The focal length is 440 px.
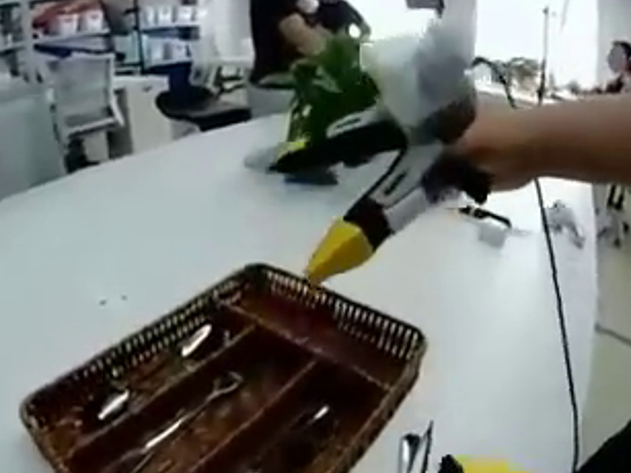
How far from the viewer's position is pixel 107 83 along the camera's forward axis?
8.131 feet

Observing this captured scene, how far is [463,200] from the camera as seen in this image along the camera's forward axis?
3.058 feet

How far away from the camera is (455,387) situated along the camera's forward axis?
0.457 meters

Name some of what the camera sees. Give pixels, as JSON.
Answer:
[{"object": "wicker cutlery tray", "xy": [231, 424]}]

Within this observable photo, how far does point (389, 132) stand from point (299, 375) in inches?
9.22

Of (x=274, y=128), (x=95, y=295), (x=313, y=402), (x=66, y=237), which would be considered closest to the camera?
(x=313, y=402)

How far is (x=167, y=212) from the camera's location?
802 millimetres

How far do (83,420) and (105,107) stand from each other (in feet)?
8.770

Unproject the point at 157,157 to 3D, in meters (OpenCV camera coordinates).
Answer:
(-0.426, -0.220, 1.116)

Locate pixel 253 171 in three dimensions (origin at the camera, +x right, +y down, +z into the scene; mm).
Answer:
(-144, -153, 1014)

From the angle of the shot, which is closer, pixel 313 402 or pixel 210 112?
pixel 313 402

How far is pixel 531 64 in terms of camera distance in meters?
3.564

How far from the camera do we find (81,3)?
12.202ft

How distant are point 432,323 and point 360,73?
0.489 metres

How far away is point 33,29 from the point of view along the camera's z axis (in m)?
3.422

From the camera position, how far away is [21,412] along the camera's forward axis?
29.6cm

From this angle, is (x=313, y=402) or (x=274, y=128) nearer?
(x=313, y=402)

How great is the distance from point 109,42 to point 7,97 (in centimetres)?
379.7
